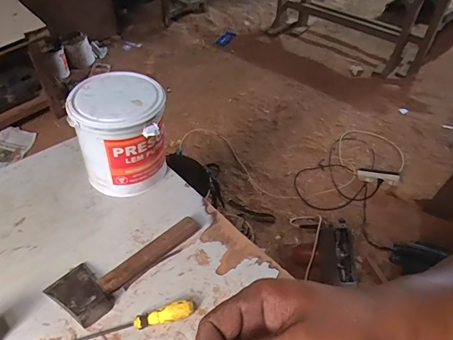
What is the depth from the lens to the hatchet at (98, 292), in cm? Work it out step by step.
Opposite edges: (65, 310), (190, 216)
True size across the line of sight ≈ 28.5 cm
Apparent size = sqrt((190 - 65)^2 + (310 - 216)^2) = 156 px
Focal length ≈ 360 px
Distance = focal length * true size / apparent size = 360 * 28.5 / 156 = 65.8 cm
